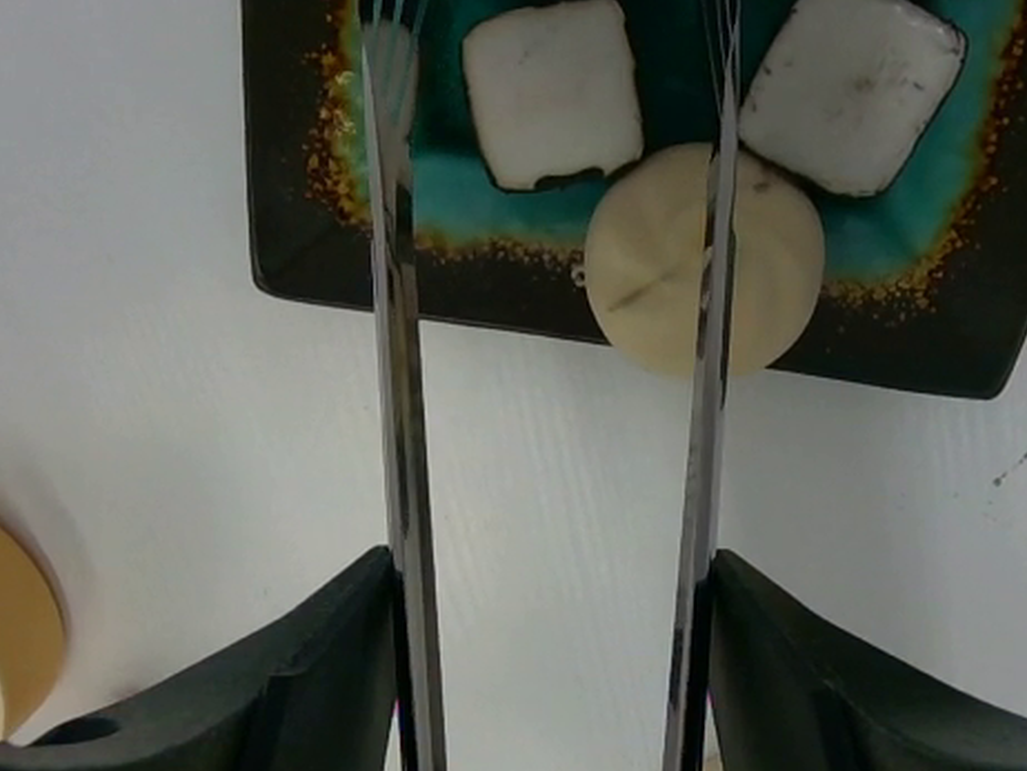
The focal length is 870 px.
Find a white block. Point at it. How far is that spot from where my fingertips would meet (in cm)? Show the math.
Where the fingertips would meet: at (549, 565), depth ≈ 14.9 cm
White block: at (552, 92), depth ≈ 20.3 cm
Ahead = object depth - fingertip depth = 20.3 - 14.9 = 5.4 cm
Right of the fingertips ≈ 0.0 cm
Down from the fingertips ≈ -10.4 cm
Distance = √(ahead² + right² + down²) = √(5.4² + 0.0² + (-10.4)²) = 11.7 cm
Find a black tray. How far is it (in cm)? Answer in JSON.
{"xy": [285, 132], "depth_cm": 22.6}
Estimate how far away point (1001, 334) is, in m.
0.224
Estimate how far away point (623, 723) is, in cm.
31.7
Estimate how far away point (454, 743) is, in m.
0.333
